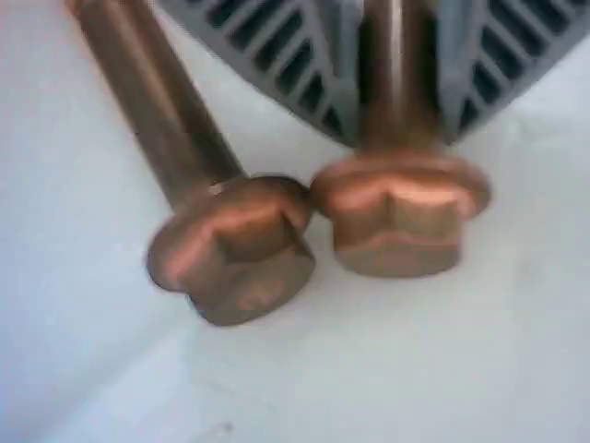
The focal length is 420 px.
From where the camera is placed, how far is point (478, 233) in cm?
12.8

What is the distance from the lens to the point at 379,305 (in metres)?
0.136

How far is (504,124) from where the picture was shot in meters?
0.118

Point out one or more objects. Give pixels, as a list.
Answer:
- copper bolt [397,208]

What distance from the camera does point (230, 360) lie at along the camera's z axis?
143mm

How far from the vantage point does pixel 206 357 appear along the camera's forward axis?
14.3cm
